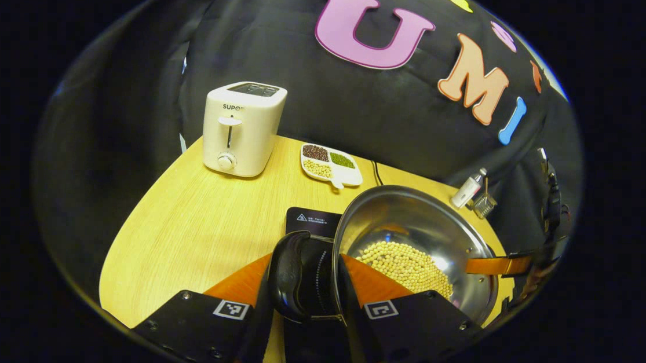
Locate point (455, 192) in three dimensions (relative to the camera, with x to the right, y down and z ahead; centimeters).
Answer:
(58.3, 5.8, 66.0)

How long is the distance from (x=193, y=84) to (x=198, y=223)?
1.554ft

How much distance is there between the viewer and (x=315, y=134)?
530 millimetres

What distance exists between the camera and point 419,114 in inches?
18.83

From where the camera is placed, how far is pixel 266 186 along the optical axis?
0.317 m

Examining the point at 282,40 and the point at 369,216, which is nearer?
the point at 369,216

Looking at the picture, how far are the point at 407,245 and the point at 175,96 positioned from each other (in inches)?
26.80

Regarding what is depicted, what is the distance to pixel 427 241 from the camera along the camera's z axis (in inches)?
9.44

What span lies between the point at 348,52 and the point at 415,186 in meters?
0.493

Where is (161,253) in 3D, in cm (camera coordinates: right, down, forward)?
(-18.4, 9.8, 13.5)

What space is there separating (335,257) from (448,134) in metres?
0.631

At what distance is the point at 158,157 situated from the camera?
1.299 ft

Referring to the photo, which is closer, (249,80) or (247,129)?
(247,129)

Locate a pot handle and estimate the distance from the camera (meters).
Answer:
[288, 276], 0.103 meters

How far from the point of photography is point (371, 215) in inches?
8.53

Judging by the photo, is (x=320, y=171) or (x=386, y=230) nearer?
(x=386, y=230)

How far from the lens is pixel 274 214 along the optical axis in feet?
0.889

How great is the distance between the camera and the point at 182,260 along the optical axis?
14.6 centimetres
